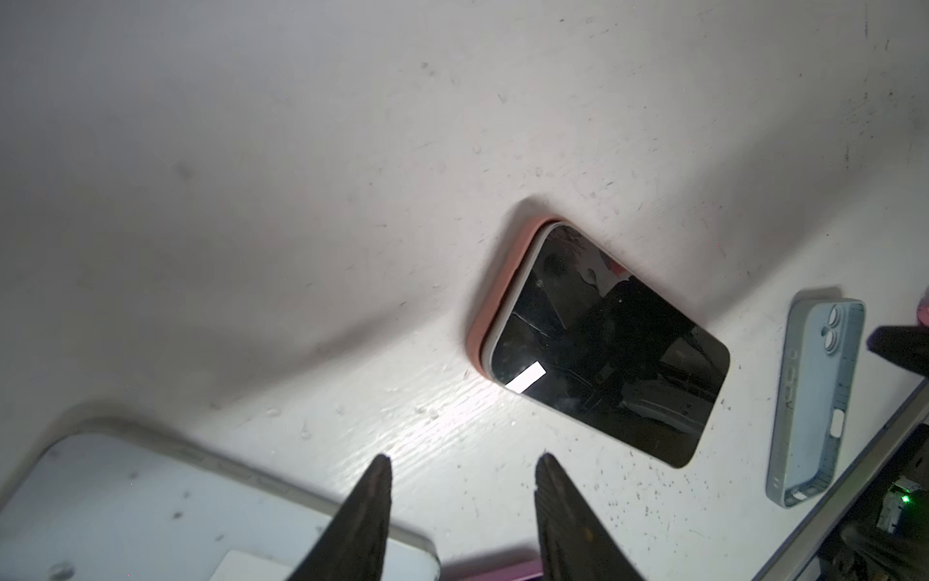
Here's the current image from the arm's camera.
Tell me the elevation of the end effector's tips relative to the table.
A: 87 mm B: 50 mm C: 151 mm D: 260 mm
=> B: 50 mm
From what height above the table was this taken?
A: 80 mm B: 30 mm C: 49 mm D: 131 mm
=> D: 131 mm
